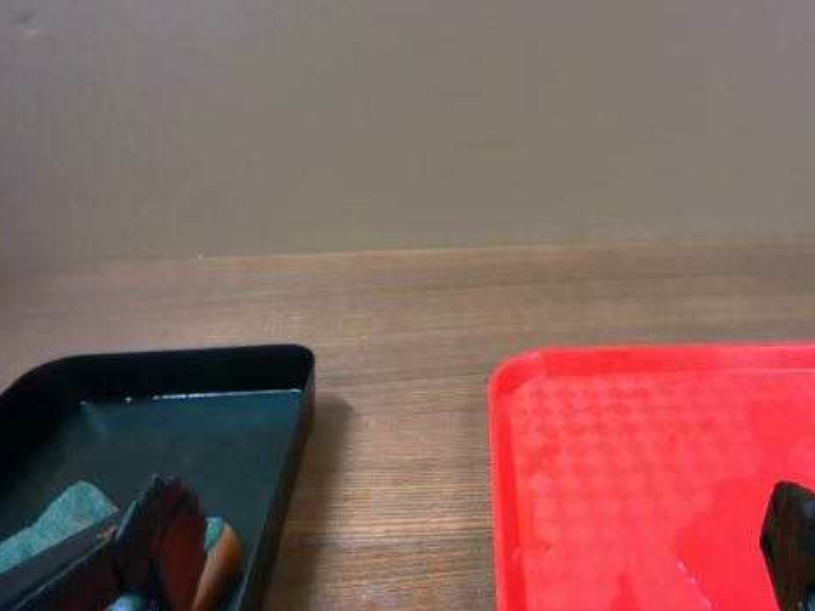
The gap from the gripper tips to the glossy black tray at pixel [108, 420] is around 0.37 m.
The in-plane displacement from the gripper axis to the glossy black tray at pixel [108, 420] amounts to 0.25 m to the left and 0.15 m down.
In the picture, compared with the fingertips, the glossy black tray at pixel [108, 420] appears higher.
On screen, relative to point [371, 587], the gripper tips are higher.
